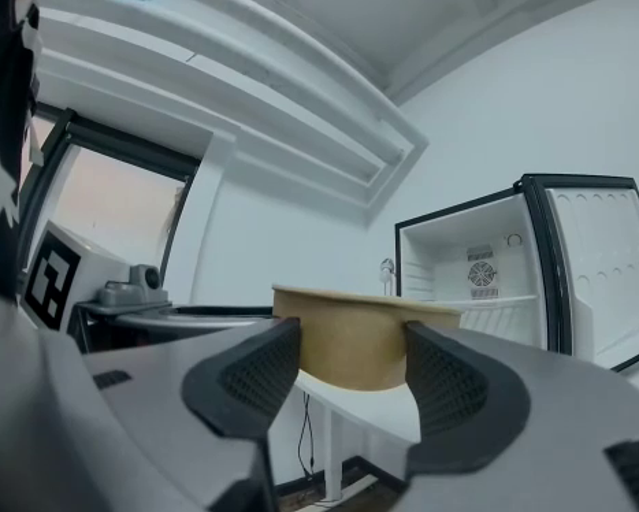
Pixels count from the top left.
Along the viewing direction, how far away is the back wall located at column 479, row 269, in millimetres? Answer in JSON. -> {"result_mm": 565}
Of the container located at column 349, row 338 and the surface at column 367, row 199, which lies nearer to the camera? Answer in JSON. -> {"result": "container located at column 349, row 338"}
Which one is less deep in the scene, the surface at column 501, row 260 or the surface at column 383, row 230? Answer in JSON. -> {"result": "surface at column 501, row 260"}
